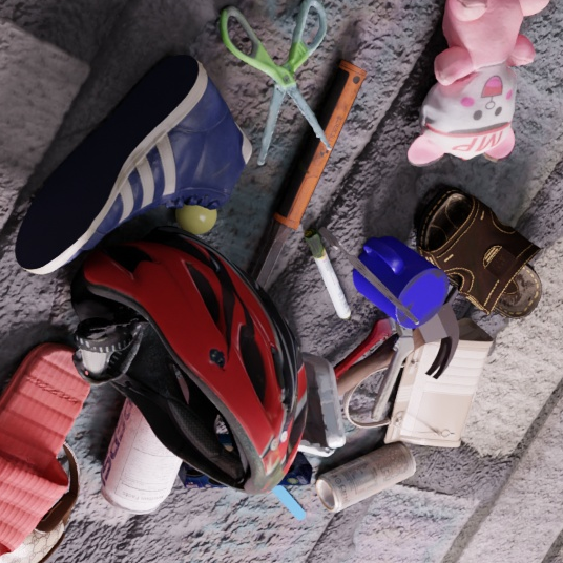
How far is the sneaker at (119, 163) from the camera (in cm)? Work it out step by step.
Opposite edges: (207, 71), (22, 268)
True size across the line of sight ≈ 24.5 cm
Apparent size = √((207 − 22)² + (268 − 71)²) = 270 px
Focal length ≈ 960 px
Distance = focal length × true size ÷ apparent size = 960 × 24.5 ÷ 270 = 87.1 cm
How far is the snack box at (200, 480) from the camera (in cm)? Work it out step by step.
Opposite edges: (179, 468), (312, 468)
True size across the line of sight ≈ 15.1 cm
Apparent size = 312 − 179 = 133 px
Distance = focal length × true size ÷ apparent size = 960 × 15.1 ÷ 133 = 109.0 cm
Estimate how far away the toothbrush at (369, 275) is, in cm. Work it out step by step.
Opposite edges: (319, 228), (416, 324)
True size across the line of sight ≈ 14.5 cm
Apparent size = √((416 − 319)² + (324 − 228)²) = 136 px
Distance = focal length × true size ÷ apparent size = 960 × 14.5 ÷ 136 = 102.4 cm
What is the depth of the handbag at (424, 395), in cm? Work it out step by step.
Opposite edges: (466, 317), (423, 446)
True size across the line of sight ≈ 18.3 cm
Apparent size = √((466 − 423)² + (446 − 317)²) = 136 px
Distance = focal length × true size ÷ apparent size = 960 × 18.3 ÷ 136 = 129.2 cm
